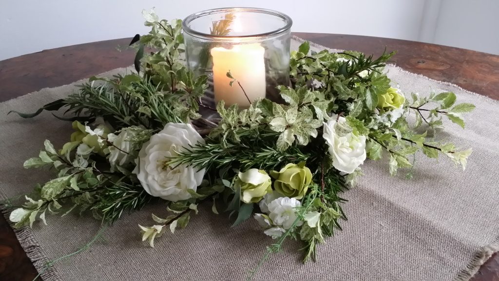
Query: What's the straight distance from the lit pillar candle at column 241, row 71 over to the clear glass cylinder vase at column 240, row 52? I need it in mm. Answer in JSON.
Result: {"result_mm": 26}
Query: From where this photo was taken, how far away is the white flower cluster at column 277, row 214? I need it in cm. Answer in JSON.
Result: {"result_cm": 63.8}
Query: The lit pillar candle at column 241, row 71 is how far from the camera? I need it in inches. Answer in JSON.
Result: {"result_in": 29.8}
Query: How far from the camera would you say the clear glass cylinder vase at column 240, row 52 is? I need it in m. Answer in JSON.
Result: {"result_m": 0.745}
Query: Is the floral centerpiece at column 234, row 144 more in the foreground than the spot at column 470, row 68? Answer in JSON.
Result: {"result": true}
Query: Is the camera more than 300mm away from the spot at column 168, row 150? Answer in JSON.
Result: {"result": true}
